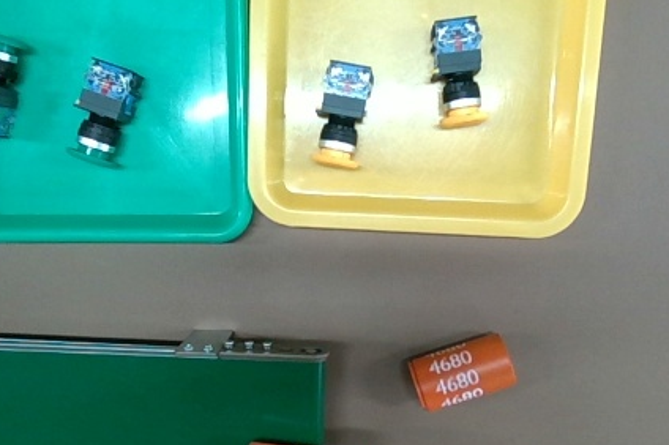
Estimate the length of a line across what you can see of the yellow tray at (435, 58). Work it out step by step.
True size ≈ 26.2 cm
Edges: (252, 56), (599, 60)
Size in pixels = √((599 − 252)² + (60 − 56)²) = 347 px
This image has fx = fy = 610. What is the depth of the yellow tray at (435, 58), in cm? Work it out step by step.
Distance = focal length × true size ÷ size in pixels = 610 × 26.2 ÷ 347 = 46.1 cm
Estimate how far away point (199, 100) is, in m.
0.493
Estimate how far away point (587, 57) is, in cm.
45.9
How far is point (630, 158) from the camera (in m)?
0.498
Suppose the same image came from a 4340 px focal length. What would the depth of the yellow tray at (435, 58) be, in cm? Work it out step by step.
Distance = focal length × true size ÷ size in pixels = 4340 × 26.2 ÷ 347 = 327.7 cm
